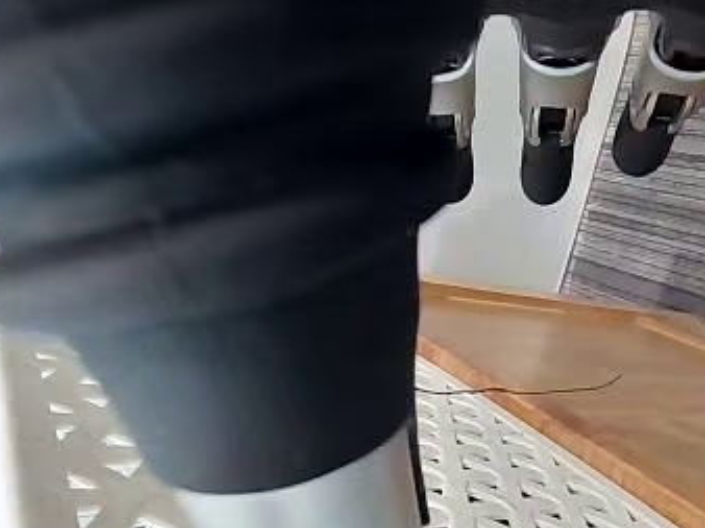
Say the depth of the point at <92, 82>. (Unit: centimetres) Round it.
5

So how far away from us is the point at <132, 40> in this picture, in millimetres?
46

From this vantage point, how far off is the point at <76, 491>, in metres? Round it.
0.13

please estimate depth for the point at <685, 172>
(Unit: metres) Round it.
0.66

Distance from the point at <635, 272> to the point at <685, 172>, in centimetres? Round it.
12

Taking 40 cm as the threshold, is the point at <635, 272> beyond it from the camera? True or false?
True

